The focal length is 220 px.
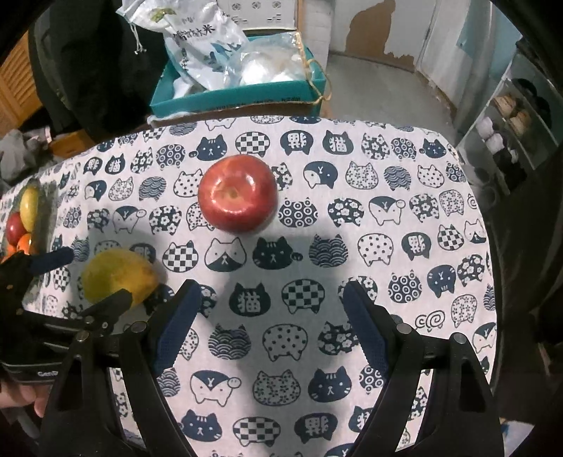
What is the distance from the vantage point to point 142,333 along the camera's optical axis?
6.5 cm

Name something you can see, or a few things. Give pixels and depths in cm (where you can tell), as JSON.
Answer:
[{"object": "shoe rack", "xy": [510, 116]}, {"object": "pear", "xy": [117, 277], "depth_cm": 14.8}, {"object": "teal box", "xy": [246, 94], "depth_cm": 34.9}, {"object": "apple", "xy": [237, 193], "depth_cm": 17.7}]

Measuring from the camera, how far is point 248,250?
218mm

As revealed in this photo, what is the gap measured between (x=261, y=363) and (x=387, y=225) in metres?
0.192

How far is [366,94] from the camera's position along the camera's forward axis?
2.950 ft

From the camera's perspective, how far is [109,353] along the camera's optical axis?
5.5 centimetres

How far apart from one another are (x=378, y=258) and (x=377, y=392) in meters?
0.141

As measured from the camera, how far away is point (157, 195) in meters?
0.238

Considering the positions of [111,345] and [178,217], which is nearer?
[111,345]

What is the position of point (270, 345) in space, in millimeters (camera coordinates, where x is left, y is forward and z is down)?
(2, 178, 108)

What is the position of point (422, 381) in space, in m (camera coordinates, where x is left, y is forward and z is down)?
(-0.157, 0.142, 0.161)

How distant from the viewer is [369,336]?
77 millimetres

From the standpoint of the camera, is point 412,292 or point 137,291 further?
point 412,292

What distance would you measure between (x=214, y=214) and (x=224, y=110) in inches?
11.54

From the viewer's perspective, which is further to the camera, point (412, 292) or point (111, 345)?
point (412, 292)

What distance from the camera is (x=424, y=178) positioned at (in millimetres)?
228

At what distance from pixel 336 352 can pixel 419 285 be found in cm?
11.2

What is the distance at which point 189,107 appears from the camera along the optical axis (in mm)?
352
